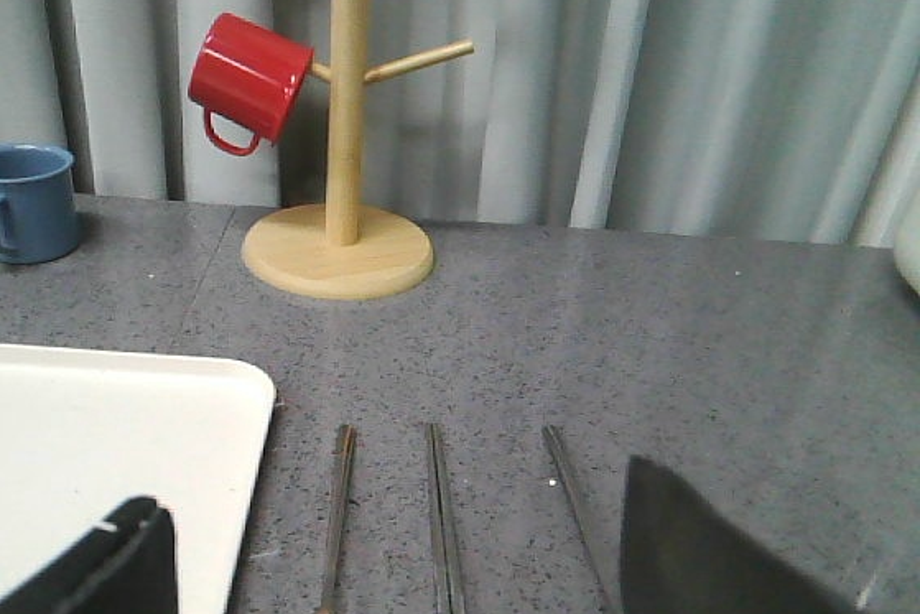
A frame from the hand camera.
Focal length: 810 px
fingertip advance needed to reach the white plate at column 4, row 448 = 27.1 cm
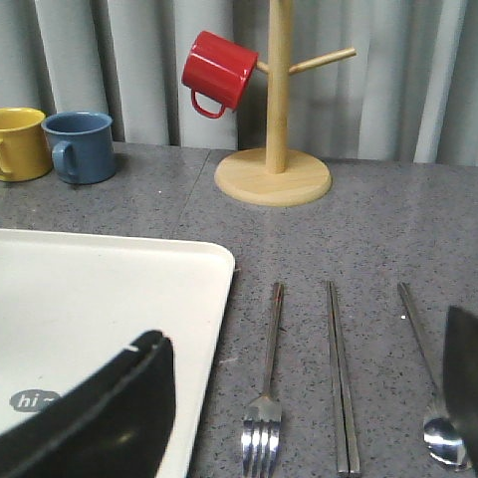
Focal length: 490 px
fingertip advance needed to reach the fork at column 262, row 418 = 16.3 cm
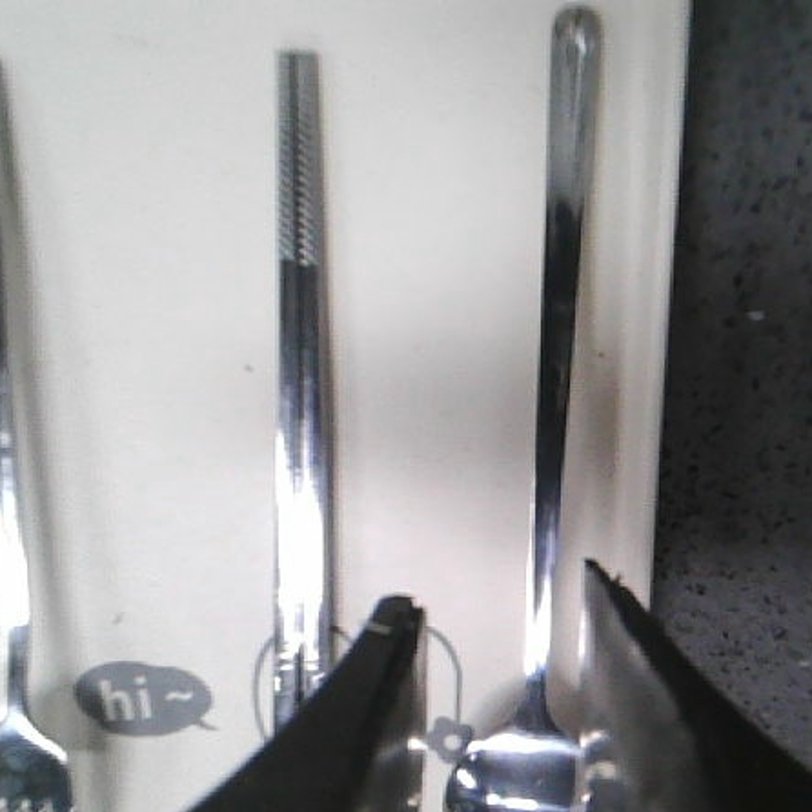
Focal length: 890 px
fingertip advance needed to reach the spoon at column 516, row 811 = 6.1 cm
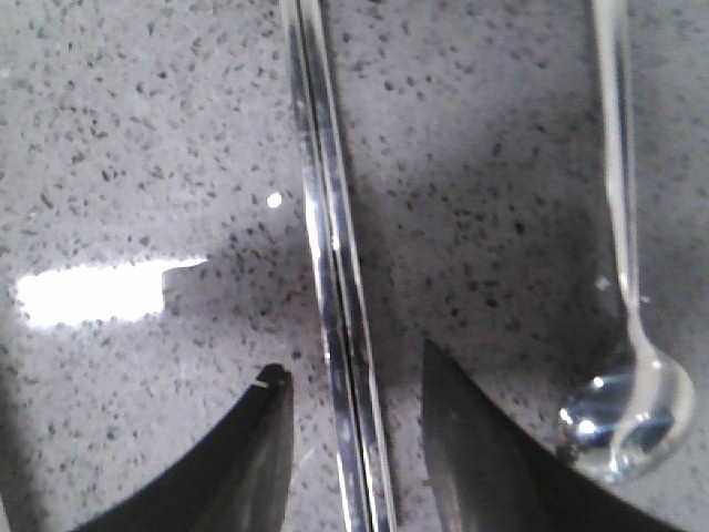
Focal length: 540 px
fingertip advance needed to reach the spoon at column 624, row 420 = 2.8 cm
